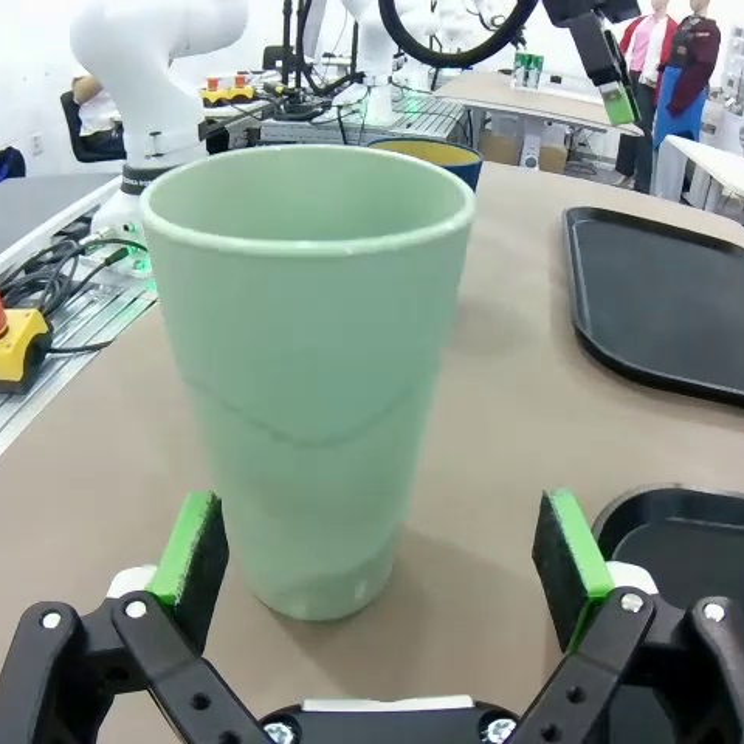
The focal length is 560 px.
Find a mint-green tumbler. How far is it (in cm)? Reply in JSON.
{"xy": [307, 262], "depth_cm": 10.6}
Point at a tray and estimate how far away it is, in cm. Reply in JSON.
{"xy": [679, 309], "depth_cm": 44.7}
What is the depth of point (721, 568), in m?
0.233
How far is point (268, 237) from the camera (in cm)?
18.3
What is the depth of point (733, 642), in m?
0.077
